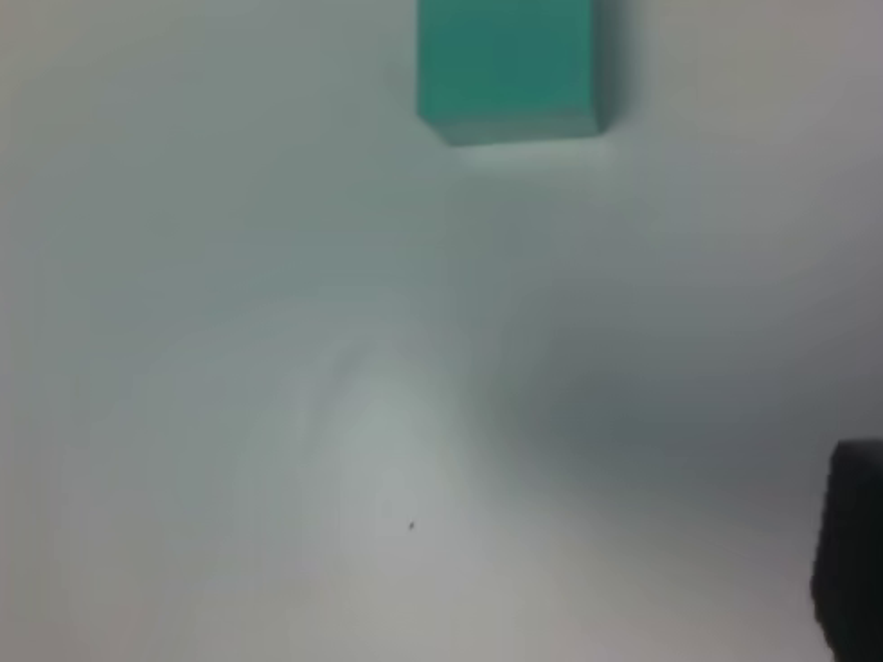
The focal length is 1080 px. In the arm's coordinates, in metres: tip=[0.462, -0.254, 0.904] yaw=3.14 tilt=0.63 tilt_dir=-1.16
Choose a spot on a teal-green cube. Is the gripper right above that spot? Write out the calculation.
Teal-green cube: pixel (506, 9)
Spot straight below the gripper: (524, 466)
Error right in the picture: about 0.005 m
Error up in the picture: about 0.111 m
Picture right, in the arm's axes = (cos(yaw), sin(yaw)) = (cos(3.14), sin(3.14)) = (-1.000, 0.002)
Picture up, in the arm's axes = (-sin(yaw), cos(yaw)) = (-0.002, -1.000)
Move = error right * picture right + error up * picture up = 0.005 * (-1.000, 0.002) + 0.111 * (-0.002, -1.000) = (-0.005, -0.111) m
Goal = tip + move = (0.462, -0.254) + (-0.005, -0.111) = (0.457, -0.365) m
Distance to move = sqrt((-0.005)^2 + (-0.111)^2) = 0.111 m
Lined up (within 0.02 m)? 0.111 >= 0.02, so no
